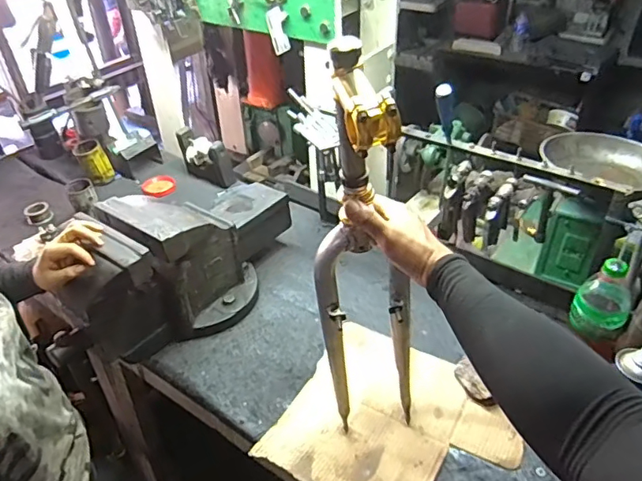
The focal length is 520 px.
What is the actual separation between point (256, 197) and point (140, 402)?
0.587m

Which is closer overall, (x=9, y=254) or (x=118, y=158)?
(x=9, y=254)

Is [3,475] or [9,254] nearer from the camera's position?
[3,475]

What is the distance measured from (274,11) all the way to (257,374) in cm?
86.8

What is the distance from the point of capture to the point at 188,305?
3.301 feet

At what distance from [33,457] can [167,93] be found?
4.357 ft

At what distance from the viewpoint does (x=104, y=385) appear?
52.37 inches

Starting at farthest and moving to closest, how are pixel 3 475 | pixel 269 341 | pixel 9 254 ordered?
pixel 9 254
pixel 269 341
pixel 3 475

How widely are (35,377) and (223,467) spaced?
703mm

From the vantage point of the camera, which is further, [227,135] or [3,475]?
[227,135]

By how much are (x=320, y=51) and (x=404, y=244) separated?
2.789ft

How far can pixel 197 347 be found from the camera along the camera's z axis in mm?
1031

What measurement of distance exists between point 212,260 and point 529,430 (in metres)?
0.696

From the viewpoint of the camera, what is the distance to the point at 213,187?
151.1cm

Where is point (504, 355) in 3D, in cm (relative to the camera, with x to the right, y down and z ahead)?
(17.5, 11.0, 49.9)

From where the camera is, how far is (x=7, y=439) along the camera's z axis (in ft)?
2.193

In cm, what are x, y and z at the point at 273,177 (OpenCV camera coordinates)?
(-16.4, -22.0, 180.1)

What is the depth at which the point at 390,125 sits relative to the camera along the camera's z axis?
47.1 cm

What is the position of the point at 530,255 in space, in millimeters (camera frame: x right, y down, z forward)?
(510, 38, 1271)

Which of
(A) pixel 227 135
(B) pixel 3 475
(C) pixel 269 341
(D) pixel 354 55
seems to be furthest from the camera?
(A) pixel 227 135

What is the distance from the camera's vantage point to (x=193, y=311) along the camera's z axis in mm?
1037

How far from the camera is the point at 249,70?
1.623 meters

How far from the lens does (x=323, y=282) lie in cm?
72.0
